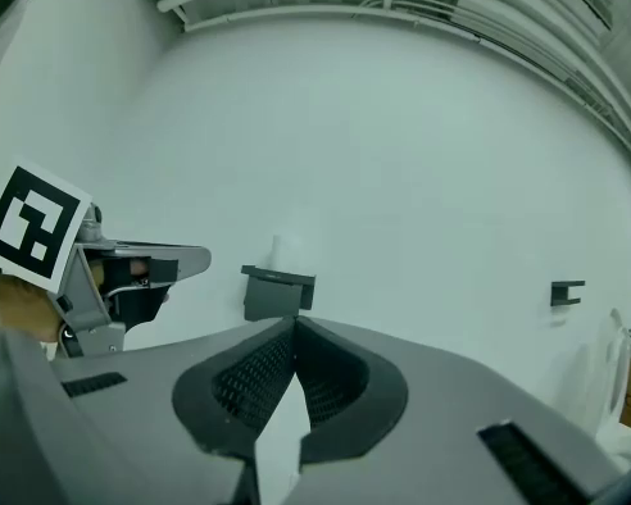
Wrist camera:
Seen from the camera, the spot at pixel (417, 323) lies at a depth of 50.4 centimeters.
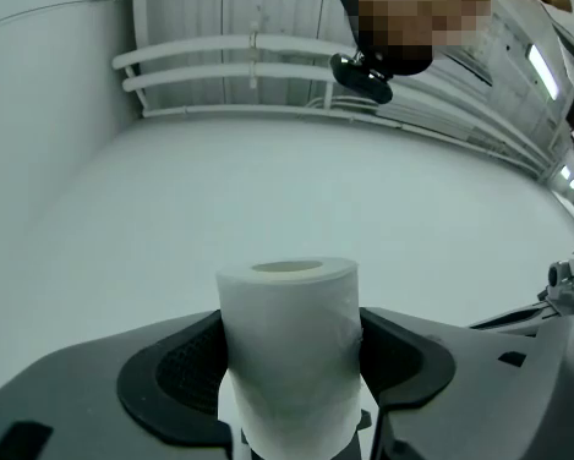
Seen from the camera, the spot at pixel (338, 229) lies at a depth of 53.0 centimeters.
